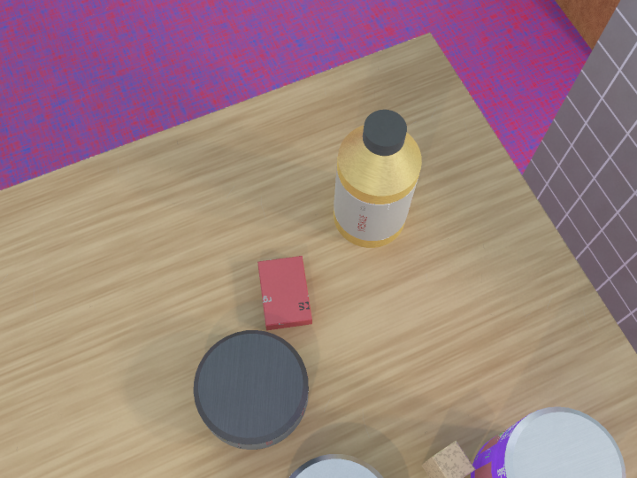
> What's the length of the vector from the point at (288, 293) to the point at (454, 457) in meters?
0.180
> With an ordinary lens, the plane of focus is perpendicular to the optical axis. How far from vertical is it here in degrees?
66
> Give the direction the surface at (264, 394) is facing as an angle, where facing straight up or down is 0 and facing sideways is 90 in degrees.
0
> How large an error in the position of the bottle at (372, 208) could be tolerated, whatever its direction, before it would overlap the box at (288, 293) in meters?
0.041
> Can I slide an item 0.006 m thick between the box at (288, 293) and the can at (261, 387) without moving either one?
yes
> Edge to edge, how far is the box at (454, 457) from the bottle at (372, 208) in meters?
0.172
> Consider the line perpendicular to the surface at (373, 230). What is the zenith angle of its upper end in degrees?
90
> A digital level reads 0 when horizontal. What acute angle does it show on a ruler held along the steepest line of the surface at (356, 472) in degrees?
0
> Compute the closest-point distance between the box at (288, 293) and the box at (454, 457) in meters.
0.137
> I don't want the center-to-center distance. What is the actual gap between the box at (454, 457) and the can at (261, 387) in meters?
0.096
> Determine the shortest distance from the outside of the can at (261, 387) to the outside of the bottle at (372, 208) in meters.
0.108
